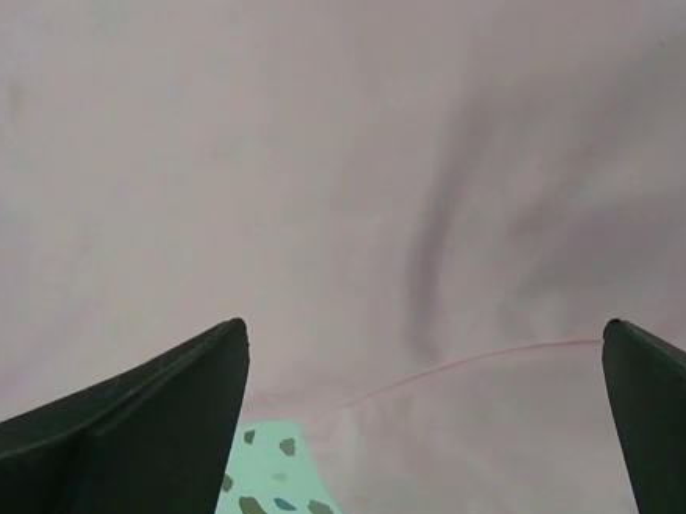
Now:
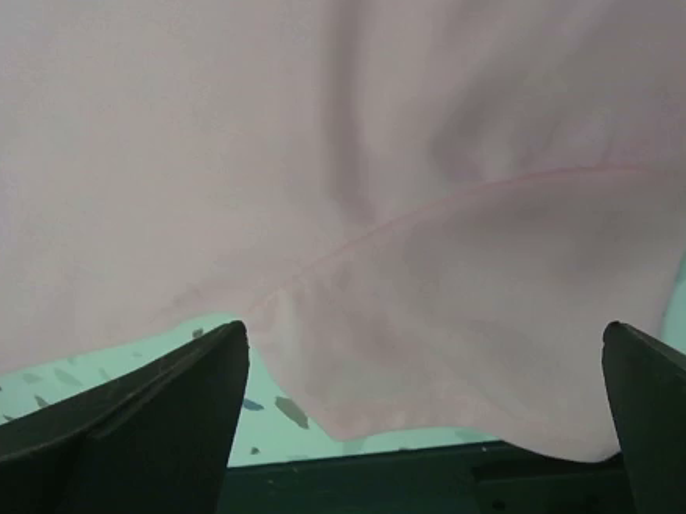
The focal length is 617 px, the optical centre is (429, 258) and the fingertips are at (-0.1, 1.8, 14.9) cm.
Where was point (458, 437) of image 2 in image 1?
out of view
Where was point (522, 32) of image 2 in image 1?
[583, 235]
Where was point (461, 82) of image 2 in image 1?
[529, 264]
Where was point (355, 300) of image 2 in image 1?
[411, 425]
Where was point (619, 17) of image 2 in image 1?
[660, 236]
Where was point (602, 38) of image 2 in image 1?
[645, 248]
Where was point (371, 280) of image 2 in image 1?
[428, 409]
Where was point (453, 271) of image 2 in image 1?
[501, 410]
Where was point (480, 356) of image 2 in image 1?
[512, 485]
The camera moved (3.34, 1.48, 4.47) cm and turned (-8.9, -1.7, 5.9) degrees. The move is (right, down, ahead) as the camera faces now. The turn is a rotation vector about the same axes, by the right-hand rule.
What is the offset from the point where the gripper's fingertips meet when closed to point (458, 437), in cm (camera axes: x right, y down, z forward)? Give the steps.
In image 1: out of view, so can't triangulate
Estimated depth ≈ 26.5 cm
Right of the camera = (x - centre x) * depth / focal length = (458 - 429) * 26.5 / 617 = 1.2 cm
Down from the camera = (y - centre y) * depth / focal length = (437 - 258) * 26.5 / 617 = 7.7 cm
From the fingertips = (right, down, depth) - fingertips = (1.2, 7.7, 26.5) - (-0.1, 1.8, 14.9) = (1.3, 5.9, 11.6) cm
Between the fingers? no
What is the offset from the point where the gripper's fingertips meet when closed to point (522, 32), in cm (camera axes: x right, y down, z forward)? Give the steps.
In image 1: (583, 235)
Lens distortion: small
With the camera's turn undone = (583, 235) rotated by (8.9, 1.7, -5.9) degrees = (598, 120)
Shift in y = 120 - 32 = 88 px
Pixels from centre = 120 - 258 = -138 px
Depth = (focal length * move down - pixels from centre * move ahead) / shift = (617 * 1.48 - (-138) * 4.47) / 88 = (913.16 - (-616.86)) / 88 = 1530.02 / 88 = 17.4 cm
Right of the camera = (x - centre x) * depth / focal length = (522 - 429) * 17.4 / 617 = 2.6 cm
Down from the camera = (y - centre y) * depth / focal length = (32 - 258) * 17.4 / 617 = -6.4 cm
From the fingertips = (right, down, depth) - fingertips = (2.6, -6.4, 17.4) - (-0.1, 1.8, 14.9) = (2.7, -8.2, 2.5) cm
Between the fingers? no
